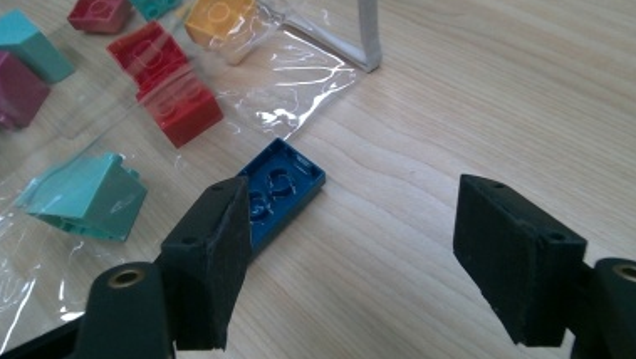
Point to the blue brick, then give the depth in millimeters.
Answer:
[279,190], 167 millimeters

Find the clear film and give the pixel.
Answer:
(292,91)

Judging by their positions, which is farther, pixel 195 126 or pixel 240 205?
pixel 195 126

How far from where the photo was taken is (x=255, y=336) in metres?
0.151

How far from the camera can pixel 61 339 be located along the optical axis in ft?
0.202

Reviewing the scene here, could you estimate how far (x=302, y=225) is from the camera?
17.1cm

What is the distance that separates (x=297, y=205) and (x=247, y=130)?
2.29 inches

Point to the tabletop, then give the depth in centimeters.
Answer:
(512, 81), 19.9 centimeters

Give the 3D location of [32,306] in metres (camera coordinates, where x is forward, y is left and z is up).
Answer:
(0.165, 0.128, -0.057)

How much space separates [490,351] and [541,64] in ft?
0.516

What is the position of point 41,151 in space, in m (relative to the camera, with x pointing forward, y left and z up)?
(0.206, 0.156, 0.016)

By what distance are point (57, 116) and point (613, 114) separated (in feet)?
1.011

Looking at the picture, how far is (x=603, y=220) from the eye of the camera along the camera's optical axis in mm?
159

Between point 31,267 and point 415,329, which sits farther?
point 31,267

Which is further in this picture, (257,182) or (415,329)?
(257,182)

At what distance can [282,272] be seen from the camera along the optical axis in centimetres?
16.2

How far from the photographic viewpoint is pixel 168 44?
0.660 feet

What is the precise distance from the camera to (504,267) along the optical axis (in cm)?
7.8

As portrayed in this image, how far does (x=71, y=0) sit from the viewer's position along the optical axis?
271 millimetres

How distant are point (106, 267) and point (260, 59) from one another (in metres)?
0.142
